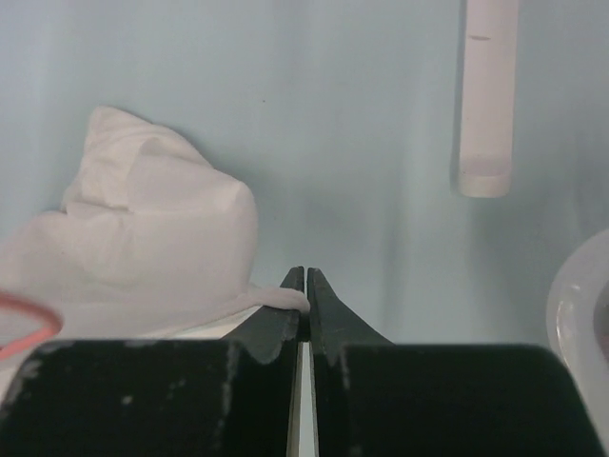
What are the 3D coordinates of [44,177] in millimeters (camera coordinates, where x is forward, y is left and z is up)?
(375, 269, 54)

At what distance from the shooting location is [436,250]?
245 mm

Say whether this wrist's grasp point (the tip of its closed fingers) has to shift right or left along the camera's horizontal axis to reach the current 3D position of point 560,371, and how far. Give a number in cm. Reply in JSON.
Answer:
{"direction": "right", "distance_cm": 2.4}

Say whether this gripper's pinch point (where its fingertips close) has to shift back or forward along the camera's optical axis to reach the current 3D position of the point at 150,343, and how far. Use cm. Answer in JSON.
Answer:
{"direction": "back", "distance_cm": 11.5}

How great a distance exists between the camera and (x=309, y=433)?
7.1 centimetres

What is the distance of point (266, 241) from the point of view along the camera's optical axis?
0.938 ft

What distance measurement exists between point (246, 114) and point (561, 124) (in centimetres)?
22.0

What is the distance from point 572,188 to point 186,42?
32.0cm

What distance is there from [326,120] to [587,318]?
0.204 meters

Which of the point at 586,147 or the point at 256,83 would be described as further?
the point at 256,83

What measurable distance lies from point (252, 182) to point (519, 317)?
8.15 inches

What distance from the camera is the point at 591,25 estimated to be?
0.223 metres

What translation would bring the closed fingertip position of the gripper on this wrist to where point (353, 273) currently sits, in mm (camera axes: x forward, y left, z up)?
(112, -33, -13)

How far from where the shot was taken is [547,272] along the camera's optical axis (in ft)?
0.729

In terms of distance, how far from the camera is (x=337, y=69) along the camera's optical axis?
0.277m

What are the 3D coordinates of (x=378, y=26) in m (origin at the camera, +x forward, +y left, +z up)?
(0.268, -0.051, 0.149)

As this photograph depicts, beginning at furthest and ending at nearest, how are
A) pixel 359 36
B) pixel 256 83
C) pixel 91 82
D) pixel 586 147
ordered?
pixel 91 82 > pixel 256 83 > pixel 359 36 > pixel 586 147

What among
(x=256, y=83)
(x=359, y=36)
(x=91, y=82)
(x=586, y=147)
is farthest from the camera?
(x=91, y=82)

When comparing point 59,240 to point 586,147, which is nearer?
point 586,147

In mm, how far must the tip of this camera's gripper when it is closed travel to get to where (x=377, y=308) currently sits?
121

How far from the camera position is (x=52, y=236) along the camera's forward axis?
1.039ft

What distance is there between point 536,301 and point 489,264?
0.034m

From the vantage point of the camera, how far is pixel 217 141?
308mm

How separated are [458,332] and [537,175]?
4.31 inches

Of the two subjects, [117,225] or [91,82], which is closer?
[117,225]

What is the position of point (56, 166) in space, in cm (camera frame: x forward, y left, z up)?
(36.9, 25.3, 6.5)

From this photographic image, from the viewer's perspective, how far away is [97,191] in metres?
0.327
